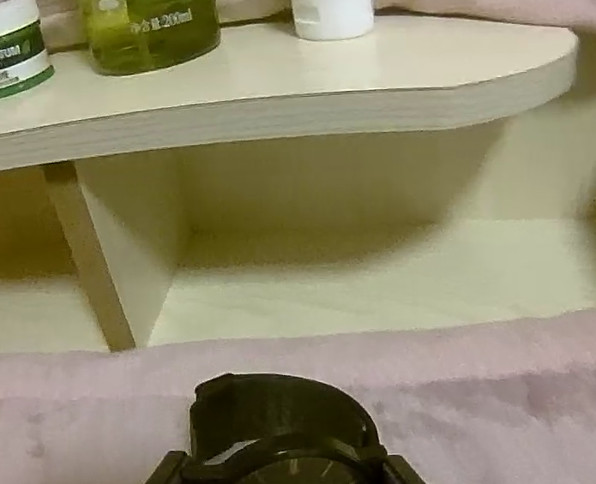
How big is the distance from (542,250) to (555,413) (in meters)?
0.097

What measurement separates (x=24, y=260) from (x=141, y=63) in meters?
0.147

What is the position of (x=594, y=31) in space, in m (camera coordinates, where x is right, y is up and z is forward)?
(0.107, 0.079, 0.208)

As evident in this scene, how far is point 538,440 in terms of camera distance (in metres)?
0.175

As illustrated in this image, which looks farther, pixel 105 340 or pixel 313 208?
pixel 313 208

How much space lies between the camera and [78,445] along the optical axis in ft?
0.636

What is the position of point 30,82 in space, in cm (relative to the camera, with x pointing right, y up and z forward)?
(-9.7, 6.0, 21.6)

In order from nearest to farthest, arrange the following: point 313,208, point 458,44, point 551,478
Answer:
point 551,478 < point 458,44 < point 313,208

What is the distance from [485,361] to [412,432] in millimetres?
38

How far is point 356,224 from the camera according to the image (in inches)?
11.53

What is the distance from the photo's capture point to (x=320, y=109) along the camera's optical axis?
0.171 metres

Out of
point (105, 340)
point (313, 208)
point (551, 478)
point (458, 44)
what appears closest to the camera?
point (551, 478)

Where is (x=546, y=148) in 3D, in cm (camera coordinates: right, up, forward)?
(10.9, 4.3, 26.6)

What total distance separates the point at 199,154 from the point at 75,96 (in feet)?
0.293

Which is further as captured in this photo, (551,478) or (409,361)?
(409,361)

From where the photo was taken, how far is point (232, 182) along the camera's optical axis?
28.9 centimetres

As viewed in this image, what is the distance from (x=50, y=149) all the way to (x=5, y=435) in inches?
3.94

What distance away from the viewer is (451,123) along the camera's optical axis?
16.9cm

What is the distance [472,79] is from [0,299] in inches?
8.92

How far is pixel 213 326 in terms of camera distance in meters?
0.244

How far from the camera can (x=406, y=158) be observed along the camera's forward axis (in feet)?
0.905

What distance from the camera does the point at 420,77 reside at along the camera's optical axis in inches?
6.77
